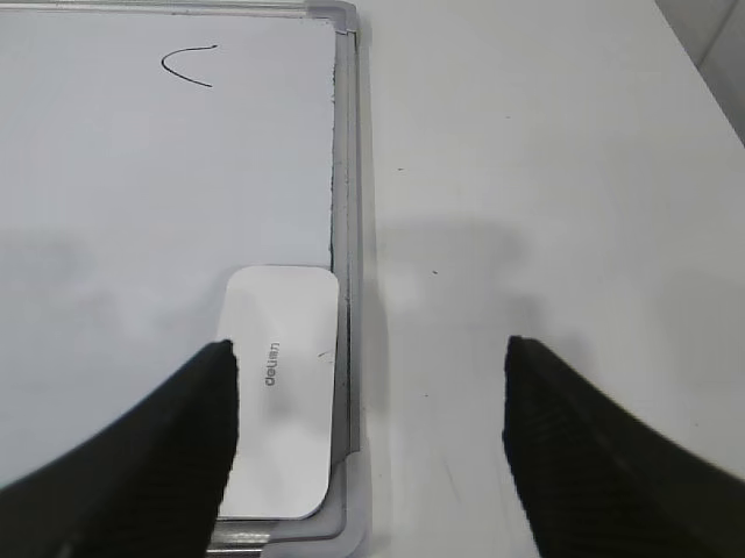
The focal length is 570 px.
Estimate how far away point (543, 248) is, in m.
0.398
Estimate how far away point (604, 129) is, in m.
0.476
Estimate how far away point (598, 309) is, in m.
0.371
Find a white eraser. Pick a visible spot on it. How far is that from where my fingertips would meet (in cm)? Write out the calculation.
Where the fingertips would meet: pixel (369, 377), depth ≈ 12.1 cm
White eraser: pixel (286, 384), depth ≈ 28.5 cm
Forward = object depth - fingertip depth = 28.5 - 12.1 = 16.4 cm
Right of the fingertips ≈ -4.3 cm
Down from the fingertips ≈ 3.8 cm
Distance = √(forward² + right² + down²) = √(16.4² + (-4.3)² + 3.8²) = 17.4 cm
